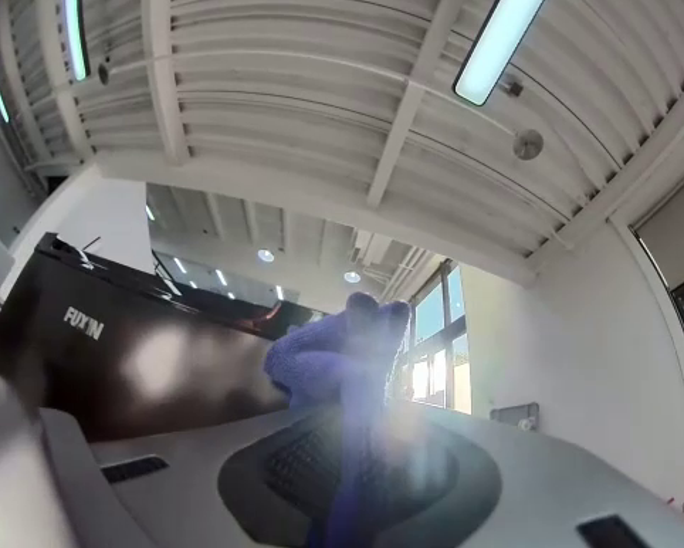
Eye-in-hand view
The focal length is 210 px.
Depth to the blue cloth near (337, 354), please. I'd estimate 0.096 m.
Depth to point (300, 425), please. I'd estimate 0.067 m.
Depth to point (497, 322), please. I'd estimate 2.254 m.
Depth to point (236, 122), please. I'd estimate 1.563 m.
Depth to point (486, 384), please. I'd estimate 2.102 m.
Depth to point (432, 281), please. I'd estimate 5.264 m.
